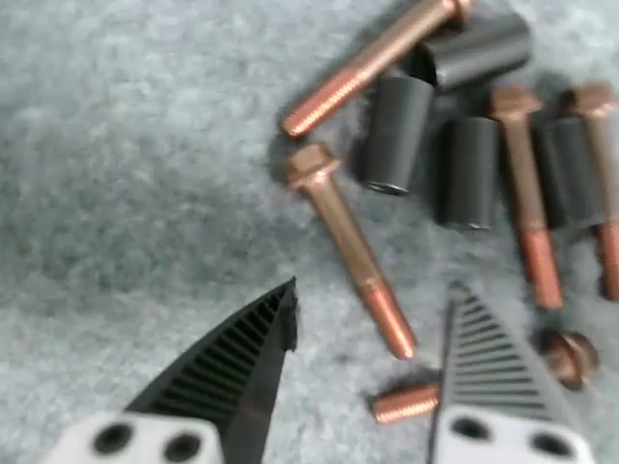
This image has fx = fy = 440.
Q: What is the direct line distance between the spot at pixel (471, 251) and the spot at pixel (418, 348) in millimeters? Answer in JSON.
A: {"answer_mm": 36}
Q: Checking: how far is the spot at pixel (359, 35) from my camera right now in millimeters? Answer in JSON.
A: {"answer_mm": 142}
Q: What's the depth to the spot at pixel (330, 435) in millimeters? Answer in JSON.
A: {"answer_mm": 138}
